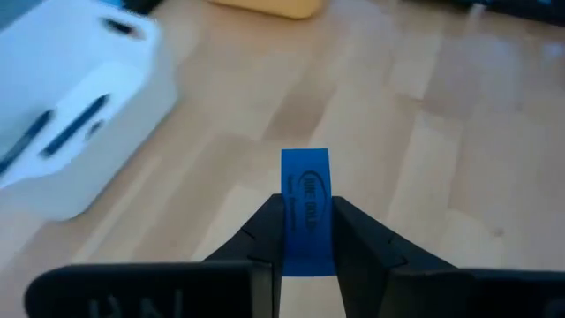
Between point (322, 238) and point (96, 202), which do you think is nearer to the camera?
point (322, 238)

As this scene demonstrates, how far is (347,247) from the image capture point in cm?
8.8

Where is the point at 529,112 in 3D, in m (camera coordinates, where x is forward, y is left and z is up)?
(0.303, -0.261, 0.052)

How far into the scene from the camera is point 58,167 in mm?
221

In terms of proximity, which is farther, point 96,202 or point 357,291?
point 96,202

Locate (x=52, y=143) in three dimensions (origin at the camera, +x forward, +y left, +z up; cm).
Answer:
(29.0, 23.9, 1.9)

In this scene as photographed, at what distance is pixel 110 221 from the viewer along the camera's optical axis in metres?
0.26

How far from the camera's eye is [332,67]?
34.2 cm

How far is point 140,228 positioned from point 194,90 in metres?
0.16

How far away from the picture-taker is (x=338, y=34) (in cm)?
36.9

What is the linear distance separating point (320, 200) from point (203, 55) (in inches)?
12.29

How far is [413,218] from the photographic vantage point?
0.25 metres

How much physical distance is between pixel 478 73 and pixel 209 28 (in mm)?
341

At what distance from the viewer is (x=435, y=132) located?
0.29 metres

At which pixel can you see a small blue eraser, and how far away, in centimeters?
(305, 177), 11.5 centimeters

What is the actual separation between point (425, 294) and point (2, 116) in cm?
39.6

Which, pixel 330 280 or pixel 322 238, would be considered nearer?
pixel 322 238

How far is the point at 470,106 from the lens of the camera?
309 mm
